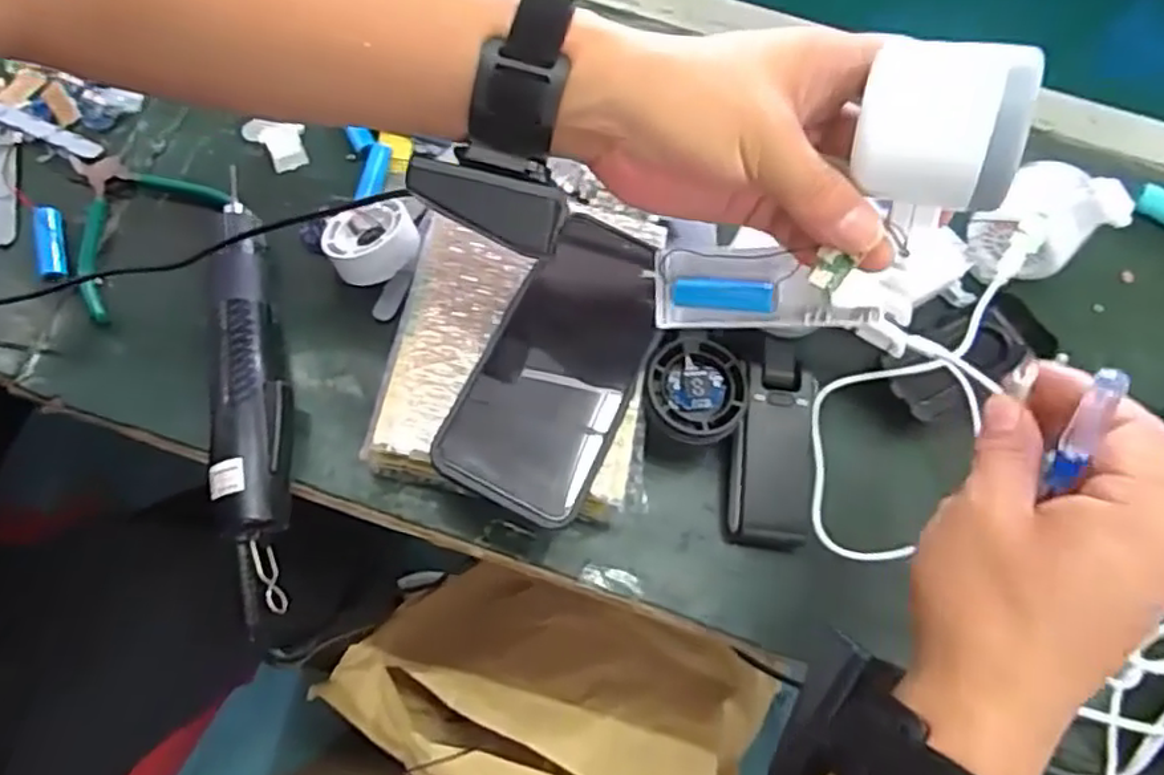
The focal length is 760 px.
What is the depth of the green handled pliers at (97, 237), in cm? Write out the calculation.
Opposite edges: (93, 322), (224, 191)
True size across the view ≈ 11.5 cm
Size in the image = √((224 − 93)² + (322 − 191)²) = 185 px
Distance from the camera = focal length × true size / size in the image = 760 × 11.5 / 185 = 47.2 cm
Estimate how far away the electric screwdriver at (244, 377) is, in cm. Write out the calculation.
Opposite edges: (234, 169), (232, 532)
True size across the view ≈ 20.7 cm
Size in the image = √((234 − 232)² + (532 − 169)²) = 363 px
Distance from the camera = focal length × true size / size in the image = 760 × 20.7 / 363 = 43.3 cm
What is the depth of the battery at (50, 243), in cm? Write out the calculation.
Opposite edges: (46, 205), (52, 280)
True size across the view ≈ 4.5 cm
Size in the image = √((52 − 46)² + (280 − 205)²) = 75 px
Distance from the camera = focal length × true size / size in the image = 760 × 4.5 / 75 = 45.6 cm
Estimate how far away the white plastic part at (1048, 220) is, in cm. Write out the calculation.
Opposite edges: (975, 275), (1117, 179)
True size across the view ≈ 10.7 cm
Size in the image = √((1117 − 975)² + (275 − 179)²) = 171 px
Distance from the camera = focal length × true size / size in the image = 760 × 10.7 / 171 = 47.6 cm
